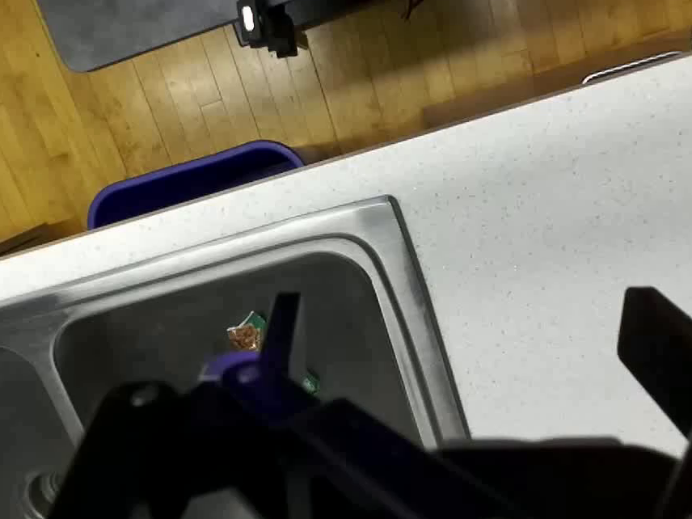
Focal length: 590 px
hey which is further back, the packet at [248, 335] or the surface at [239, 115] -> the surface at [239, 115]
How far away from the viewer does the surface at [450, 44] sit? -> about 129.9 centimetres
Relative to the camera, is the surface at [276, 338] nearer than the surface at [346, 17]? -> yes
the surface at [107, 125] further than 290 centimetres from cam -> no
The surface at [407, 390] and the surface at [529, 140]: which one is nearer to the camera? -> the surface at [529, 140]
